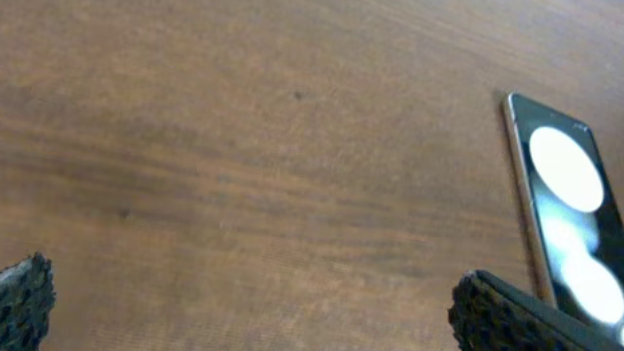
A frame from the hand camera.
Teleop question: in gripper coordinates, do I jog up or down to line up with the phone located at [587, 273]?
down

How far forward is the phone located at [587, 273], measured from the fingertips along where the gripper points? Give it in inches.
4.0

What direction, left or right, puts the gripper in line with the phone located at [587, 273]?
right

